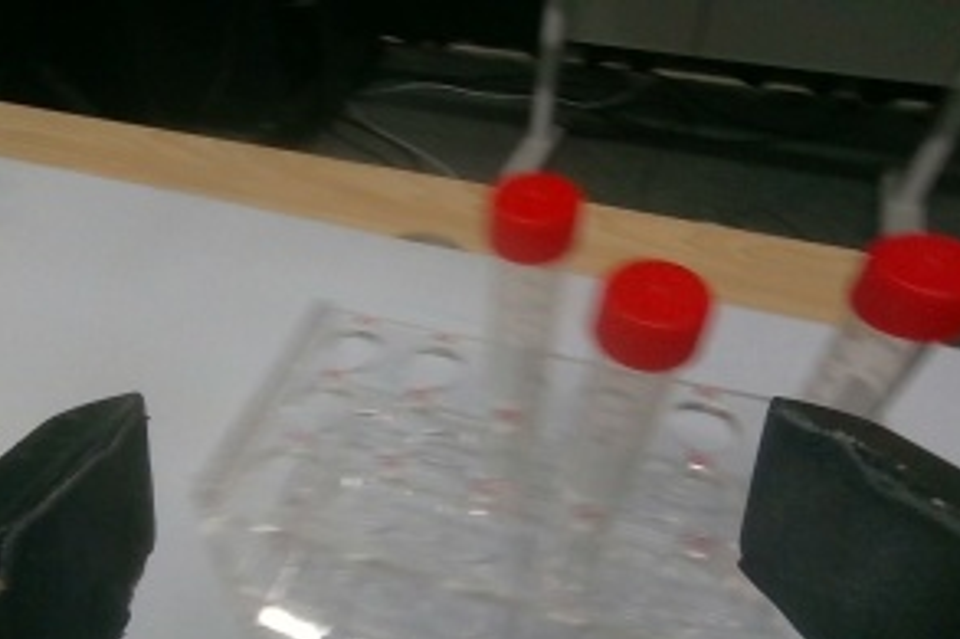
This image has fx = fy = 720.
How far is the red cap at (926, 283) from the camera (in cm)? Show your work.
True size ≈ 2.1 cm
Opposite edges: (902, 336), (947, 238)
Size in the image = √((947 - 902)² + (336 - 238)²) = 108 px
Distance = focal length × true size / size in the image = 720 × 2.1 / 108 = 14.0 cm
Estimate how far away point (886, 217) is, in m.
1.369
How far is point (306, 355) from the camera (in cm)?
20.4
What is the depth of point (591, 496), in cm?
16.8
